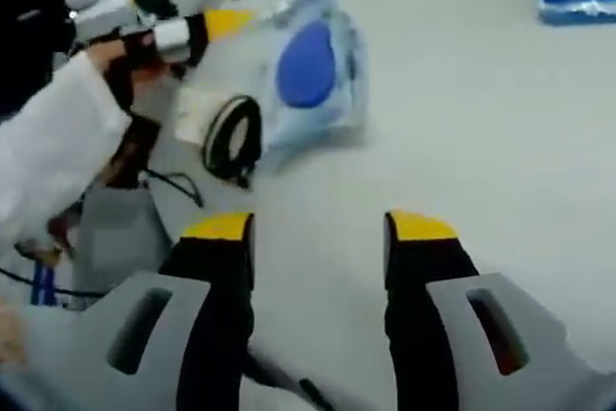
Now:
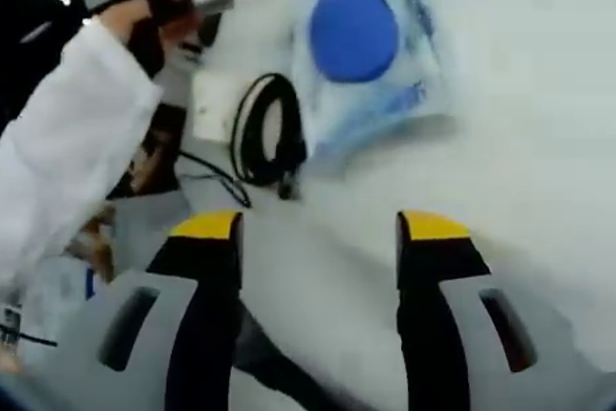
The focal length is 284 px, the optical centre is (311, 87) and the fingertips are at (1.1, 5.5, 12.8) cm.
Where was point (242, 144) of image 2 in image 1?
[212, 147]
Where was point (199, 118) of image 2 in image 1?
[180, 122]
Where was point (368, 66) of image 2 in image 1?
[313, 96]
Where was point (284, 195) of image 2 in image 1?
[242, 185]
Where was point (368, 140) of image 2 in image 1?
[302, 147]
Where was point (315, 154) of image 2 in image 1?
[265, 156]
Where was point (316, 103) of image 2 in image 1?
[274, 120]
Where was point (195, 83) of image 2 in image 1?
[178, 95]
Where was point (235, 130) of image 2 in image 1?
[208, 136]
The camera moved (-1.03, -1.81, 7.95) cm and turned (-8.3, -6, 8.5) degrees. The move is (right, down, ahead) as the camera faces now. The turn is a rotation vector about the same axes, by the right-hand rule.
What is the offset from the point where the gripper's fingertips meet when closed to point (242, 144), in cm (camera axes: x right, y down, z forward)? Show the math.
Same point in image 1: (212, 147)
Lens distortion: too large to triangulate
Depth ≈ 29.0 cm
Right of the camera ≈ -7.4 cm
Down from the camera ≈ 6.1 cm
Offset = (right, down, depth) − fingertips = (-7.4, 6.1, 29.0) − (1.1, 5.5, 12.8) = (-8.5, 0.6, 16.2) cm
Between the fingers? no
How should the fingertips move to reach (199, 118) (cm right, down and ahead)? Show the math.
Same point in image 1: (180, 122)
Lens distortion: too large to triangulate
Depth ≈ 31.2 cm
Right of the camera ≈ -13.2 cm
Down from the camera ≈ 3.6 cm
Offset = (right, down, depth) − fingertips = (-13.2, 3.6, 31.2) − (1.1, 5.5, 12.8) = (-14.3, -1.9, 18.4) cm
Between the fingers? no
